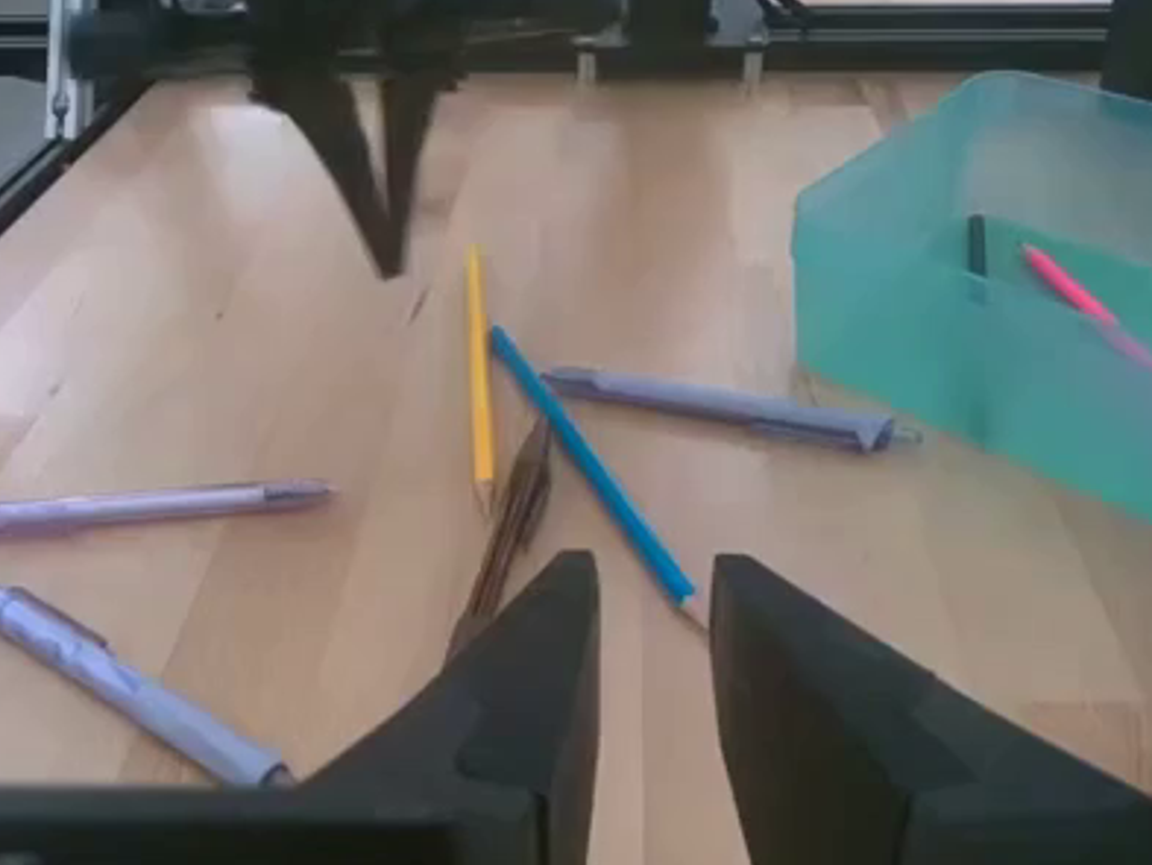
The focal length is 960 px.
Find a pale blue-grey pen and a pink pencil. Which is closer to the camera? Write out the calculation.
Pale blue-grey pen: at (860, 432), depth ~ 34.4 cm
Pink pencil: at (1036, 256), depth ~ 44.1 cm
Depths: 34.4 < 44.1
Answer: pale blue-grey pen
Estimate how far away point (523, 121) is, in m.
0.59
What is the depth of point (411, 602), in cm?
29.9
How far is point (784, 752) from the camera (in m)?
0.08
